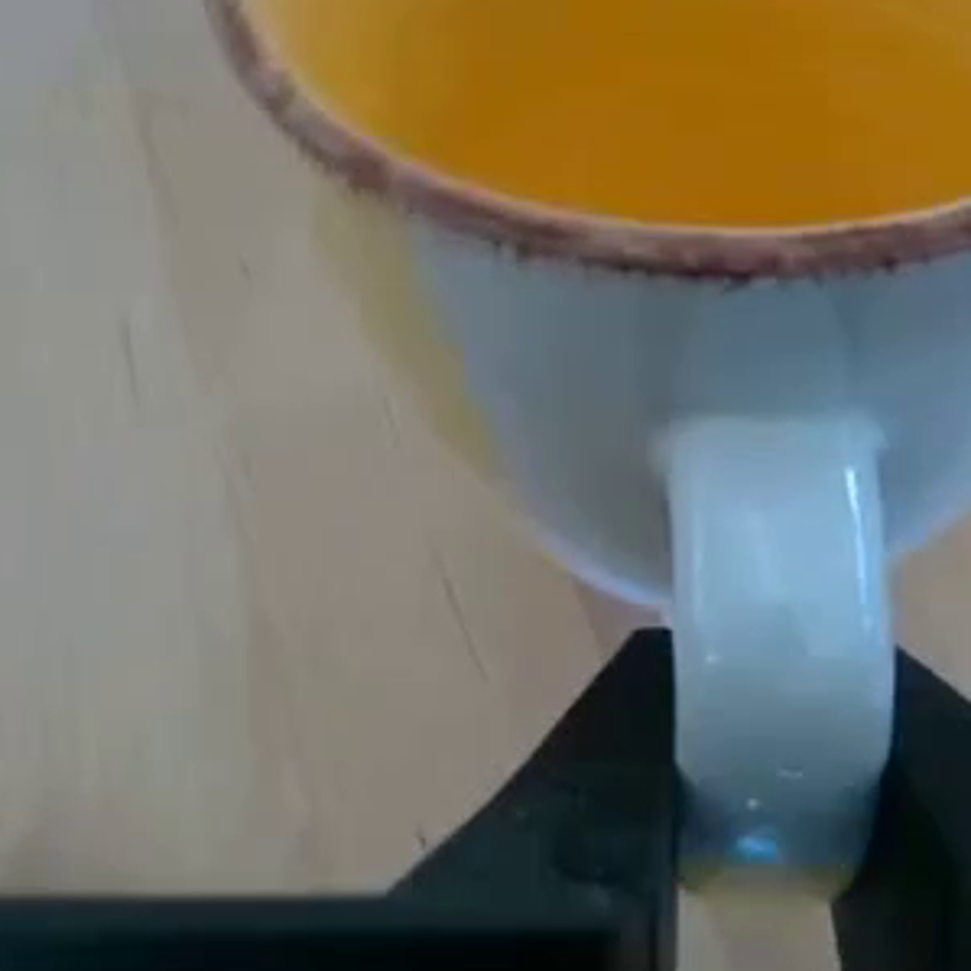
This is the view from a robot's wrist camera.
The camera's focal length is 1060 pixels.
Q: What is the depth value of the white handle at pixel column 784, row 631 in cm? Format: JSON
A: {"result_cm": 8}
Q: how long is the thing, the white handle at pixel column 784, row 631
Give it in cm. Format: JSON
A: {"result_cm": 4}
